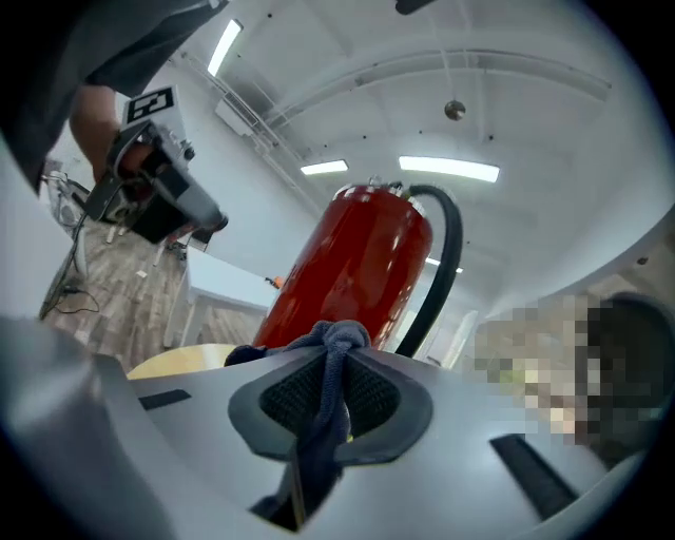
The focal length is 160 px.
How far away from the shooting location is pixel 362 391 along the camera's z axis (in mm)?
77

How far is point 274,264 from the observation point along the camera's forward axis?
4.758 m

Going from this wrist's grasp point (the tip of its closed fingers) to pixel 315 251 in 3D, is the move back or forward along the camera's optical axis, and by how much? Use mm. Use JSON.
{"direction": "forward", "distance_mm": 39}

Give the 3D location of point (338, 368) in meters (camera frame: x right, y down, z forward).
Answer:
(0.003, 0.064, 0.092)

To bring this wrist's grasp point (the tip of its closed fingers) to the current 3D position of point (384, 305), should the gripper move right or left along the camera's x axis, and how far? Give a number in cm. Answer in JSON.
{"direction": "right", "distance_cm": 5.0}

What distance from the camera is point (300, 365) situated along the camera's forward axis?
7.7 cm

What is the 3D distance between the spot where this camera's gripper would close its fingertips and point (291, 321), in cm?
4.2

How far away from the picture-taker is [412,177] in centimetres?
293.4

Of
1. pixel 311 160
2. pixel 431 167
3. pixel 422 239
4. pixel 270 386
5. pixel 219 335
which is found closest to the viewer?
pixel 270 386

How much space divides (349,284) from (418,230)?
78mm

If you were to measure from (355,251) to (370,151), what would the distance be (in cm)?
371.6

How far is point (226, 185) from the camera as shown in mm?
3110

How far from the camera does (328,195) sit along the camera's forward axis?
15.844 feet

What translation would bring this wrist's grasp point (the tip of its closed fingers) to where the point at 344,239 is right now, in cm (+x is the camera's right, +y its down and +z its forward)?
(1.6, -7.8, 3.0)

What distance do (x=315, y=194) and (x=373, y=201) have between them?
16.415ft

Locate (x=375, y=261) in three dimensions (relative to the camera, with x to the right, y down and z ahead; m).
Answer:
(0.035, -0.006, 0.130)

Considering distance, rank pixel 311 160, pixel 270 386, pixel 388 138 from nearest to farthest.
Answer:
pixel 270 386, pixel 388 138, pixel 311 160

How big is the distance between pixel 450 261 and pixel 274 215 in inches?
187.49

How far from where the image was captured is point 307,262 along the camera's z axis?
14.0cm

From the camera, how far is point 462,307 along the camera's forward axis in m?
4.053

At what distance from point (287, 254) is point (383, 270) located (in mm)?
5089

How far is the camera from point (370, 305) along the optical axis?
0.128 m

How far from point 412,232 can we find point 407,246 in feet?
0.044

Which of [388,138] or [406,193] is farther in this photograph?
[388,138]

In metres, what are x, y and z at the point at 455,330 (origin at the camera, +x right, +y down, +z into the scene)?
(3.718, 1.907, 4.020)

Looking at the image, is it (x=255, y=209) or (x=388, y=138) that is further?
(x=255, y=209)

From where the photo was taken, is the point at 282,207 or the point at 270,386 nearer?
the point at 270,386
